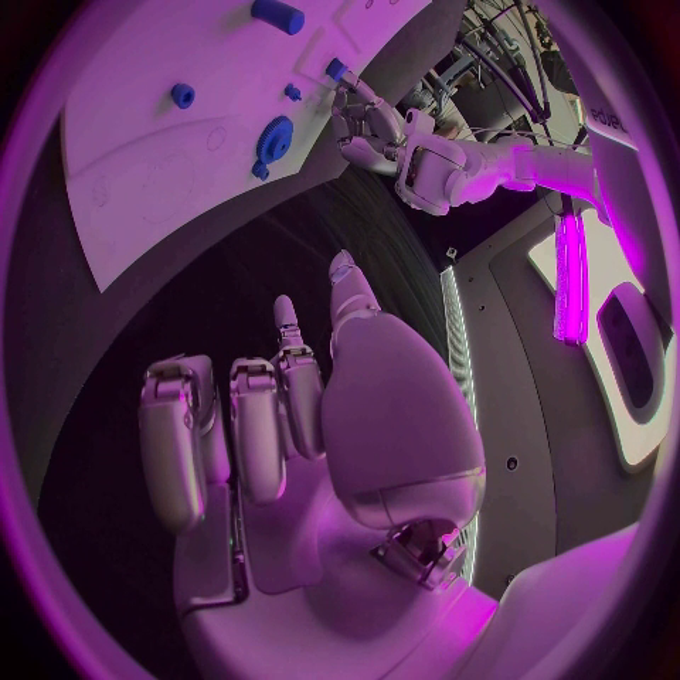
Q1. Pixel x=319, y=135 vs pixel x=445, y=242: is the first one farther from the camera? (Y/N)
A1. N

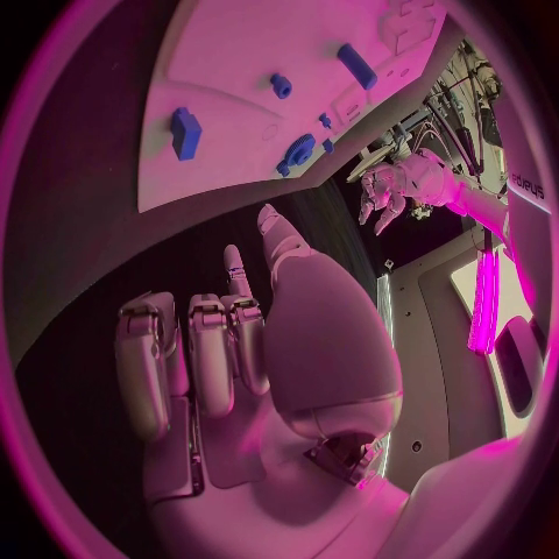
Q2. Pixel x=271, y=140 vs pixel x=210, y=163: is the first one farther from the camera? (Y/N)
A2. Y

